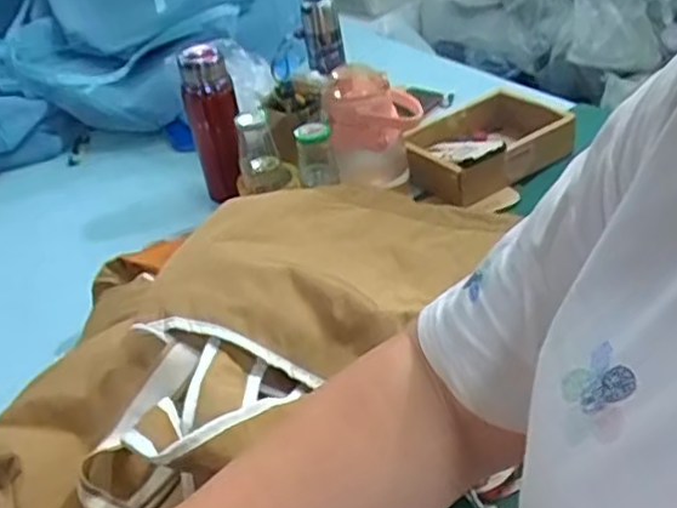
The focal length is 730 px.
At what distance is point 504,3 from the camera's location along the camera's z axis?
2.43m

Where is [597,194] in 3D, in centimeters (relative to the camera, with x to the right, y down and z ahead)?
(11.1, -2.5, 31.4)

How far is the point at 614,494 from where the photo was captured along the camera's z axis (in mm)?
238

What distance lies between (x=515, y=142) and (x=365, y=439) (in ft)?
2.64

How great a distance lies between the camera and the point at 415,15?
8.869 feet

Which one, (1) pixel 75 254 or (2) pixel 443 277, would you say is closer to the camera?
(2) pixel 443 277

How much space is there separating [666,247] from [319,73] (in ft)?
3.43

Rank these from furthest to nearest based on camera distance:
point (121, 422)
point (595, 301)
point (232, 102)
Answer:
point (232, 102) → point (121, 422) → point (595, 301)

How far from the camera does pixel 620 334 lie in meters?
0.27

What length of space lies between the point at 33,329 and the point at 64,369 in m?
0.65

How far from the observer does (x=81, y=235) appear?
4.102 ft

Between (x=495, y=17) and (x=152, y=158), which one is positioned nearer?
(x=152, y=158)

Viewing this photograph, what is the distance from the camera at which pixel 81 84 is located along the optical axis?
4.545ft

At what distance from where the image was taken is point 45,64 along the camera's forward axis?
1366 millimetres

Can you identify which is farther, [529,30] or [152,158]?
[529,30]

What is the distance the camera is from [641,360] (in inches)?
9.90

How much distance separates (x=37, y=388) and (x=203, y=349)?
0.621 ft

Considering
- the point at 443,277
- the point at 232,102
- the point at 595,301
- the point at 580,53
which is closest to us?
the point at 595,301

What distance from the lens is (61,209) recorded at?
124.1cm

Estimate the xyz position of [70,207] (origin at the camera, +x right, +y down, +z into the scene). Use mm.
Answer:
(-452, -78, 1240)

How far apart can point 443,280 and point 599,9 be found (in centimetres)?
184.4

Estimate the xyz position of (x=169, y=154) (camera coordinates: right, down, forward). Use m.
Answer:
(-0.302, -0.178, 1.312)

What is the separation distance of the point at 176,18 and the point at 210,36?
0.262 feet
